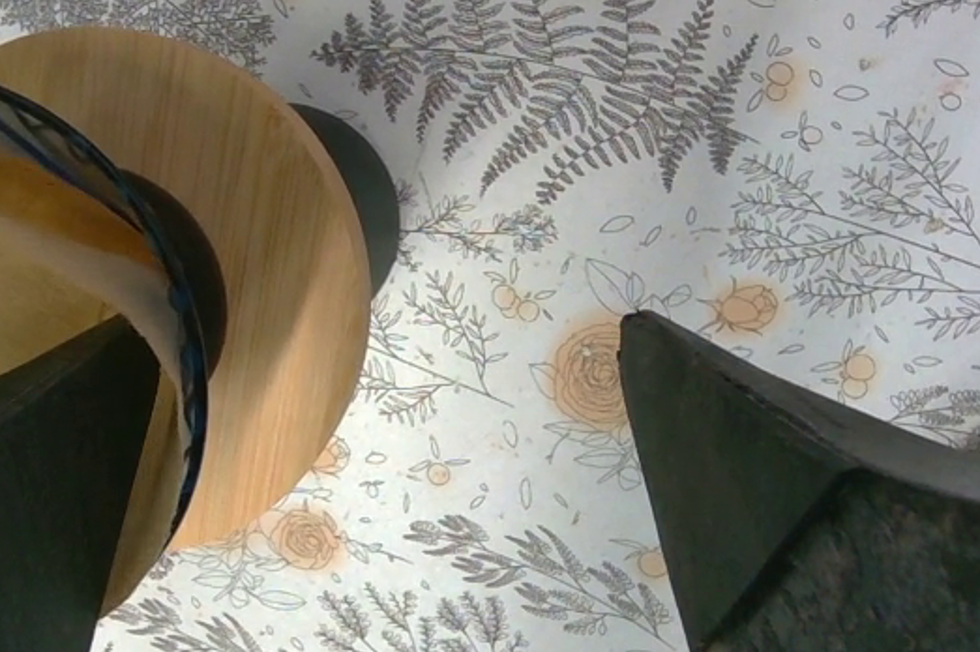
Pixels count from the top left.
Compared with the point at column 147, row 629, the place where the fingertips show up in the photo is higher.
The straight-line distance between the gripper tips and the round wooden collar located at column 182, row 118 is 2.5 inches.
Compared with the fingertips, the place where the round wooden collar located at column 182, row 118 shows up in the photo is higher.
